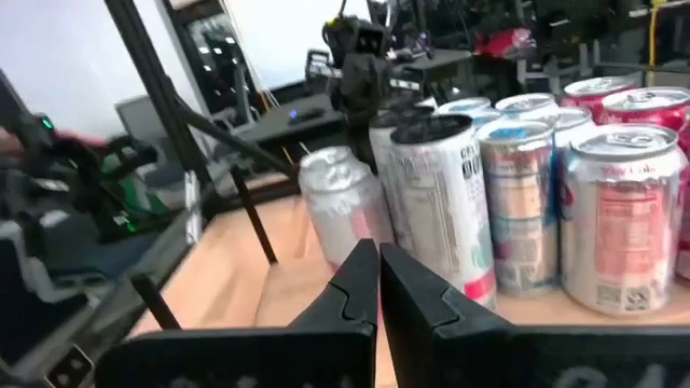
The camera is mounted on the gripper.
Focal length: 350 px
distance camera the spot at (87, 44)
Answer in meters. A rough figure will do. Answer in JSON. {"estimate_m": 2.8}
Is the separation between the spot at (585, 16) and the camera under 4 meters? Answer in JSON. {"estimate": true}
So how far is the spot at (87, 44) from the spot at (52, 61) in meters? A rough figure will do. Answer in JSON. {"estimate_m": 0.3}
